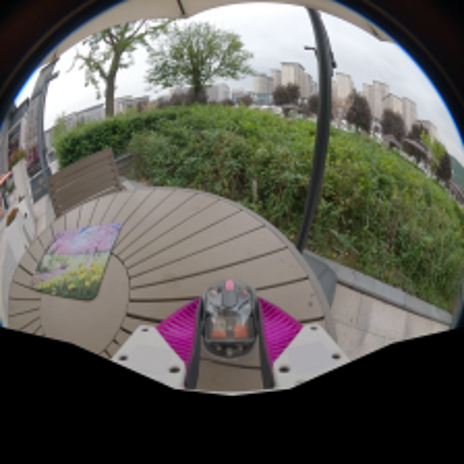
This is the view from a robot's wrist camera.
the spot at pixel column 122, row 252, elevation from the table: 0.0 centimetres
